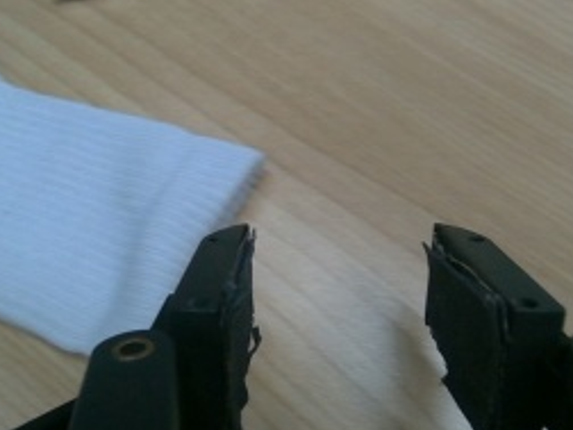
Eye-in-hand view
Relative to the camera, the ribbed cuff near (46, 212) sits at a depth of 5.8in.
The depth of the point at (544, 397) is 2.8in.
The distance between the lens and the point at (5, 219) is 5.8in.
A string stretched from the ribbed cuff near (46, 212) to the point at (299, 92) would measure 3.4in.
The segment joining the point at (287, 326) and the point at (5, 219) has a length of 3.5in.
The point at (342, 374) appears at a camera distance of 4.8in.
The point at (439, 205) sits 5.5in from the camera.
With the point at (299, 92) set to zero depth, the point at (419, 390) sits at -1.8in.
